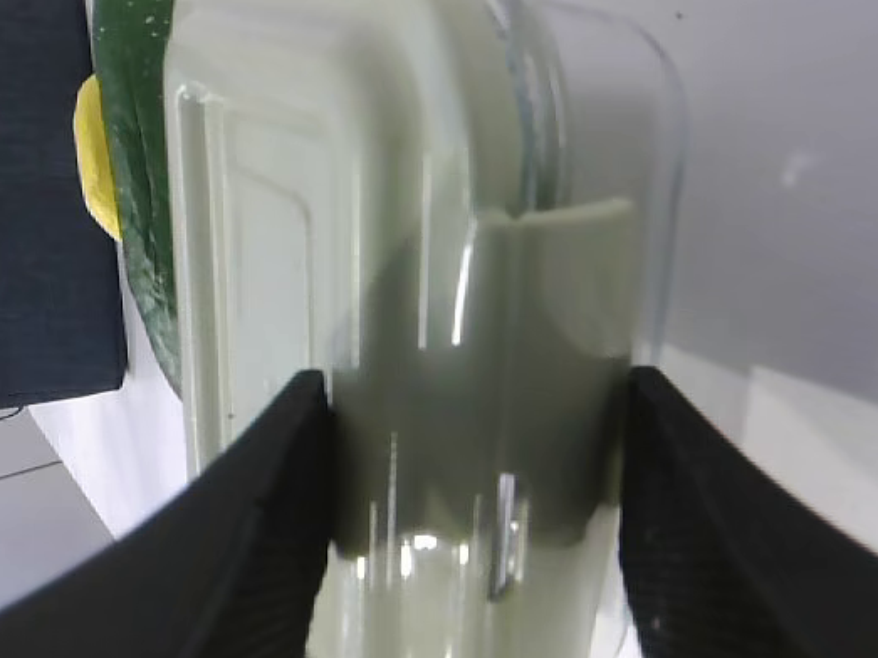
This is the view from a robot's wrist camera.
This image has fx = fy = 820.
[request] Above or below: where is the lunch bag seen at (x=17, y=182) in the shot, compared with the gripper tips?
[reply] above
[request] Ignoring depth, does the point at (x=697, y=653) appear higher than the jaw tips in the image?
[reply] no
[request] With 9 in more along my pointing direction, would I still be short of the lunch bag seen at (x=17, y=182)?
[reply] yes
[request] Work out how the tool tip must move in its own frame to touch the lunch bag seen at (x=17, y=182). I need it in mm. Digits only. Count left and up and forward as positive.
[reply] [220, -65, 295]
